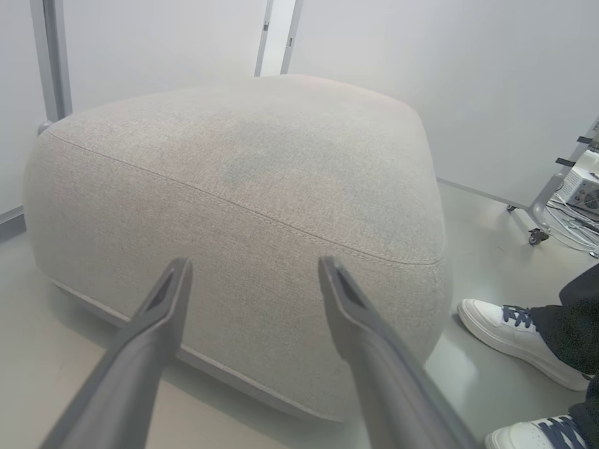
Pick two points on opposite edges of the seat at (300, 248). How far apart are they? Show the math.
True size ≈ 53.2 cm
Edges: (54, 283), (445, 228)
Apparent size = sqrt((445 - 54)^2 + (283 - 228)^2) = 395 px
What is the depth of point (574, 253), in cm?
119.0
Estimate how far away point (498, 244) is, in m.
1.126
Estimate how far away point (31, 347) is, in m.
0.502
